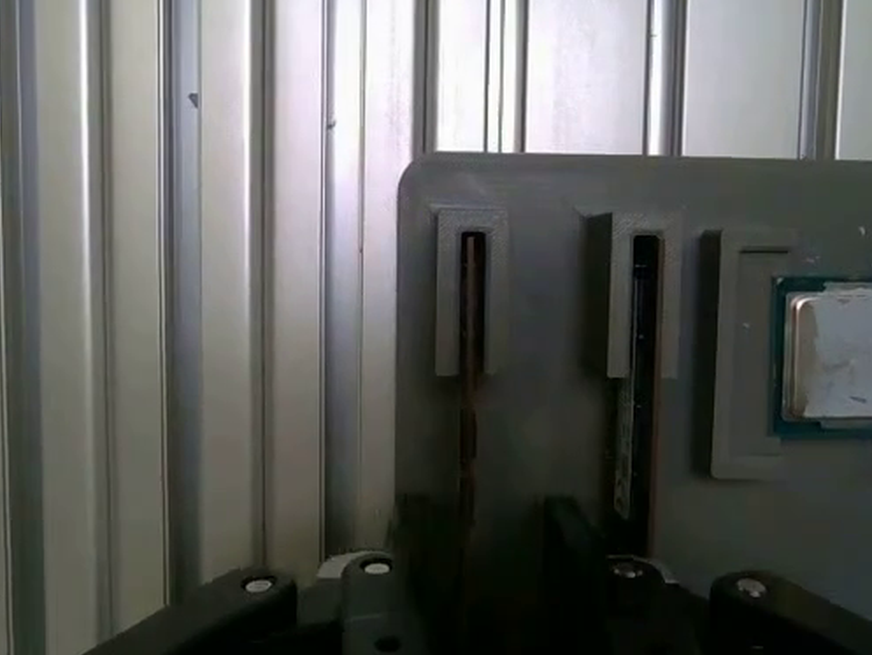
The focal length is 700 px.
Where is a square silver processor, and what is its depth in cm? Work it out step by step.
Position in the image: (851, 334)
Endpoints: (850, 424), (855, 285)
Span in pixels = sqrt((855 - 850)^2 + (424 - 285)^2) = 139 px
Real span: about 3.2 cm
Distance = focal length * real span / span in pixels = 700 * 3.2 / 139 = 16.1 cm
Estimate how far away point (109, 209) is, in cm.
17.0
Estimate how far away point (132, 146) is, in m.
0.169
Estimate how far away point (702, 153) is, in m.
0.170
